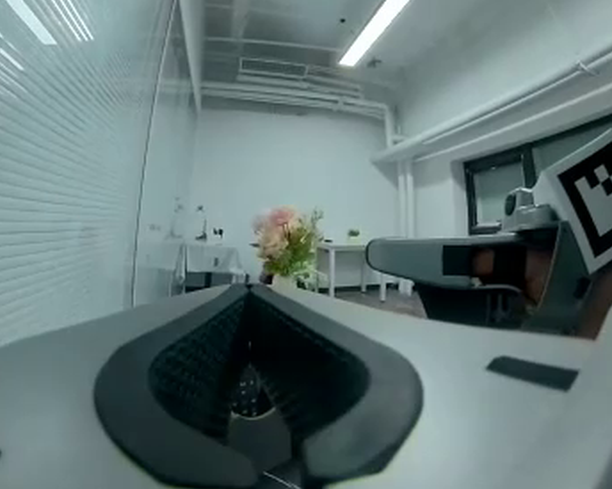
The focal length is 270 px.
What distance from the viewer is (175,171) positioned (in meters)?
1.870

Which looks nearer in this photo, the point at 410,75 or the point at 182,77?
the point at 182,77

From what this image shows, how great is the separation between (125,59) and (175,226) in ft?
5.839

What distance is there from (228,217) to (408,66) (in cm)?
336.6

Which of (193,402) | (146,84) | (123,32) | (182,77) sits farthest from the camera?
(182,77)

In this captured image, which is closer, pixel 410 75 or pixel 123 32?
pixel 123 32

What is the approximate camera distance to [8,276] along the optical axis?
0.324m

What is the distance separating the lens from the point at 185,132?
86.81 inches

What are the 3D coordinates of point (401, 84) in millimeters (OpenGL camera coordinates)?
(1545, 2287, -3551)

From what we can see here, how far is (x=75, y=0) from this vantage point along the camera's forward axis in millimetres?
281

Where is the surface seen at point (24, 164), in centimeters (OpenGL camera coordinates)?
(-51.3, 10.7, -31.4)

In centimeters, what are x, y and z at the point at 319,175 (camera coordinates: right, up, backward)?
(20.1, 93.8, -365.2)

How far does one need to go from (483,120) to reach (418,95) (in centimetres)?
130.5

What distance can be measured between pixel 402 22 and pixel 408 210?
2.503m

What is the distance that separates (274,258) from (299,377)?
1.521ft

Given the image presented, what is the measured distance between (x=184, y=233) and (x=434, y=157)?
3.431 meters

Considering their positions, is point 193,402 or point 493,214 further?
point 493,214

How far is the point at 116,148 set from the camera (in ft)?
2.395

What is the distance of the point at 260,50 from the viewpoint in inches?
110.53

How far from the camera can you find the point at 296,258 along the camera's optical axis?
0.549m

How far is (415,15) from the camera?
91.45 inches

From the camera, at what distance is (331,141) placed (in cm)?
367.5

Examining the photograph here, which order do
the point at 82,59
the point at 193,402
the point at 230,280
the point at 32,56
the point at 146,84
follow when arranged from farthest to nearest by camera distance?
1. the point at 230,280
2. the point at 146,84
3. the point at 82,59
4. the point at 32,56
5. the point at 193,402
